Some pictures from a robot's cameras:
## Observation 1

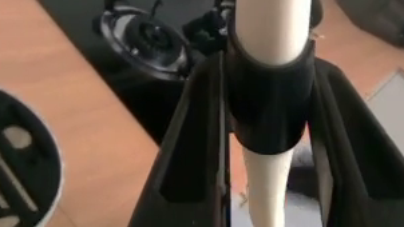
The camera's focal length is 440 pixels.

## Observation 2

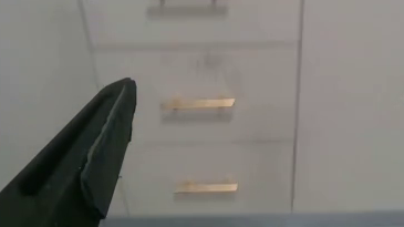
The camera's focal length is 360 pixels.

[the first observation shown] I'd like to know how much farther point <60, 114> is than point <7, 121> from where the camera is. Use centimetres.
29.7
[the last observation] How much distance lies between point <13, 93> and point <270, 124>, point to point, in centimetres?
54.6
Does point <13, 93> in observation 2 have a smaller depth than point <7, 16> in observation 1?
Nope.
